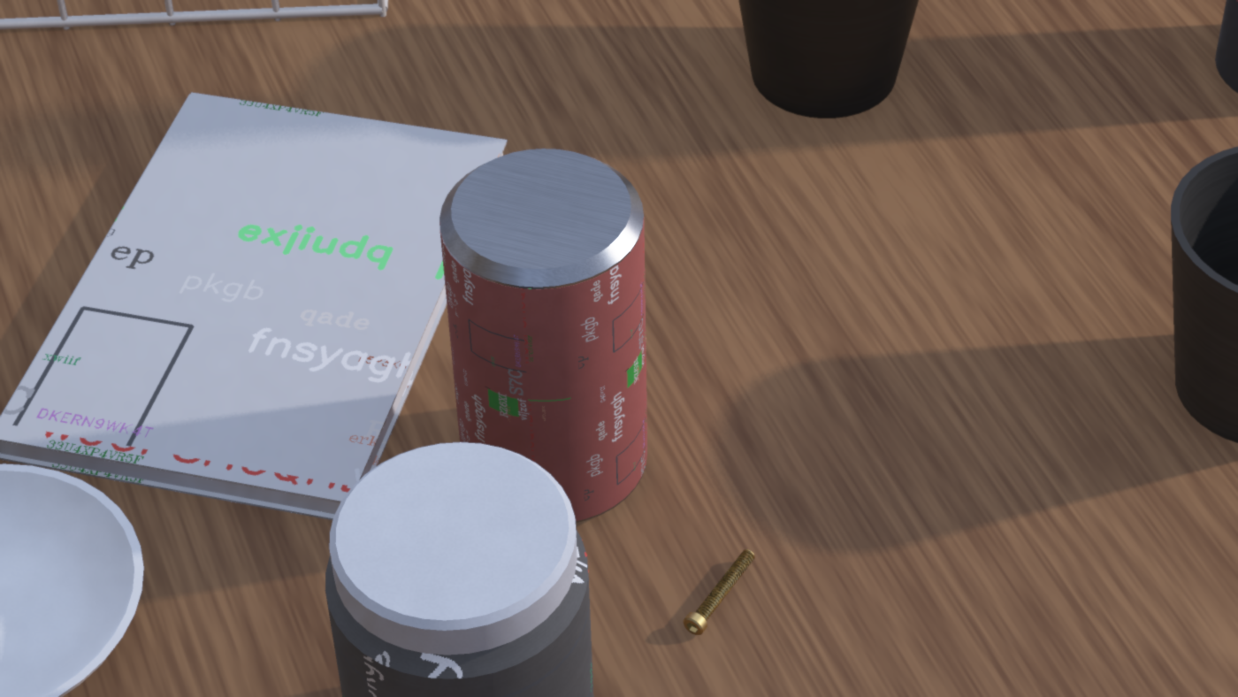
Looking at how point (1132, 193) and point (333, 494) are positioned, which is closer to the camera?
point (333, 494)

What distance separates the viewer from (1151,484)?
0.861 m

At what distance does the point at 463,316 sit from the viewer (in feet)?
2.601

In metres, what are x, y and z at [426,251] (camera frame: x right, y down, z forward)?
(-0.074, -0.037, 0.936)

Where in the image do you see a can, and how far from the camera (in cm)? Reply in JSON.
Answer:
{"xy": [551, 318], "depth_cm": 77.7}

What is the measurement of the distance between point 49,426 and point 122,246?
96 millimetres

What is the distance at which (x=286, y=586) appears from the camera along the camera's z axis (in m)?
0.835

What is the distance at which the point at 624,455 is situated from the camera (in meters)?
0.839

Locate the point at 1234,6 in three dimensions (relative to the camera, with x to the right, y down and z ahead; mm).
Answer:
(250, -139, 995)

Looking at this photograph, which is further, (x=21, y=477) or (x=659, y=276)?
(x=659, y=276)

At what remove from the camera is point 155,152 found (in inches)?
38.67

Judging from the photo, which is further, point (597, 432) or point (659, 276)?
point (659, 276)

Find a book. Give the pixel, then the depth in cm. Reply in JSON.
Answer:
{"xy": [250, 309], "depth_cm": 91.6}

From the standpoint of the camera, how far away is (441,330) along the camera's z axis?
0.922 meters

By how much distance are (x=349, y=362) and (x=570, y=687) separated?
213mm

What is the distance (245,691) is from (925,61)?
0.412 metres

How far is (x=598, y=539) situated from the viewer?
84.8cm

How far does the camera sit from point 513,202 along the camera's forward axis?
2.588 feet

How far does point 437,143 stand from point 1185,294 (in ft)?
1.012
